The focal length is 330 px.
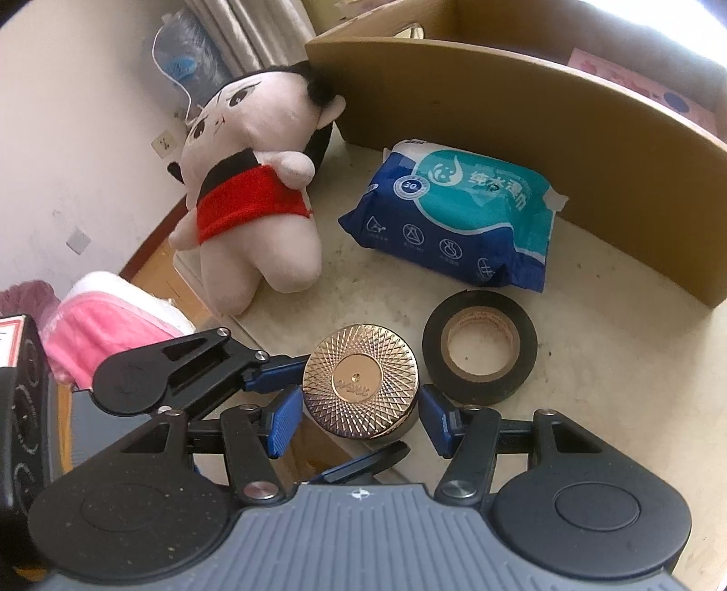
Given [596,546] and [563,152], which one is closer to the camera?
[596,546]

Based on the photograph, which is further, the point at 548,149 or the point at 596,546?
the point at 548,149

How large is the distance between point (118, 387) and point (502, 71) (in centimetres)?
26.6

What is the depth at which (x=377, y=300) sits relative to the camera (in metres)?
0.22

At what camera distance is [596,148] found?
0.14 m

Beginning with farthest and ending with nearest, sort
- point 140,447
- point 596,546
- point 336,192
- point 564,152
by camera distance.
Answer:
point 336,192 > point 564,152 > point 140,447 > point 596,546

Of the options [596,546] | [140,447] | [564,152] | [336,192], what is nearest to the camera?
[596,546]

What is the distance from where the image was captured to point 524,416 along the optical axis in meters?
0.17

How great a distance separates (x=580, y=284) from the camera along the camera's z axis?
188 mm

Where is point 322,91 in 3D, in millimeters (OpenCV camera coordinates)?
(-28, -174, 235)

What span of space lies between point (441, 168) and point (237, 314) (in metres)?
0.18

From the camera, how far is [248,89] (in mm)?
213

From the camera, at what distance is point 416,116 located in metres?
0.22

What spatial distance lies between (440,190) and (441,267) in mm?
48

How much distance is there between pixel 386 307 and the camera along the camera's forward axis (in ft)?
0.72

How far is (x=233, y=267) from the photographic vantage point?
229 millimetres

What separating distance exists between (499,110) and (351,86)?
0.416 ft

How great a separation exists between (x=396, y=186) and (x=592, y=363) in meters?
0.16

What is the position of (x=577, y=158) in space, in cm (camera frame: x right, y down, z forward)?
(13.4, -9.1, 16.2)

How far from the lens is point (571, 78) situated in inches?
4.74

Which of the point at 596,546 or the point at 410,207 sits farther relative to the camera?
the point at 410,207

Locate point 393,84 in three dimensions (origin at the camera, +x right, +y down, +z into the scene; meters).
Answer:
(0.026, -0.161, 0.208)

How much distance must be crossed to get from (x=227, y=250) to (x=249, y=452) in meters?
0.18
